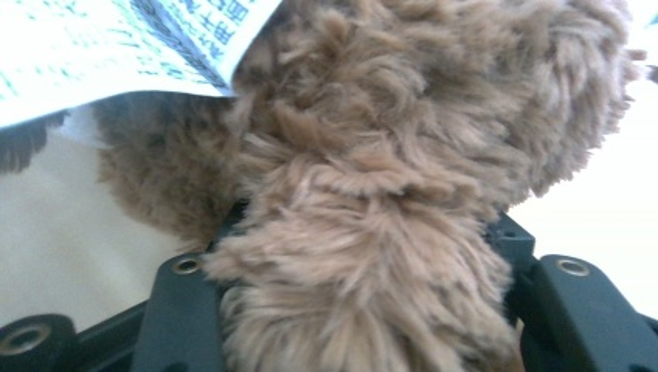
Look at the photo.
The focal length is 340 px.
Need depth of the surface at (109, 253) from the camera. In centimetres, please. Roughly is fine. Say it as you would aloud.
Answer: fourteen centimetres
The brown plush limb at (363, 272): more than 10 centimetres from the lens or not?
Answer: no
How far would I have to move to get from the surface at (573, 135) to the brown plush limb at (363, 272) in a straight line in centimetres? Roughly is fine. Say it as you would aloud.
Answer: six centimetres
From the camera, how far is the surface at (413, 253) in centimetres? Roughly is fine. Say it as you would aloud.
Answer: seven centimetres
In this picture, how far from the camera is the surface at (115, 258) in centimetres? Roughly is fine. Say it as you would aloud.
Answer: thirteen centimetres
